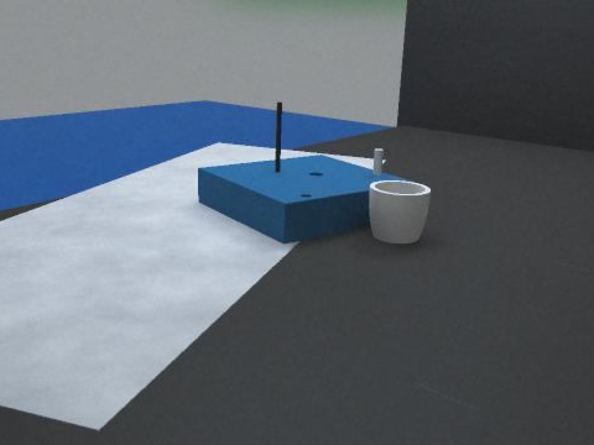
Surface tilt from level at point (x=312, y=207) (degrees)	89 deg
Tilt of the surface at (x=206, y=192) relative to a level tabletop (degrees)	90 deg
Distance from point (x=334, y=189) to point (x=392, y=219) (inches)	2.6 inches
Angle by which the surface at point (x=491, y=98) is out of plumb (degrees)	0 deg
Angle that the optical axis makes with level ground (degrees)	17 deg
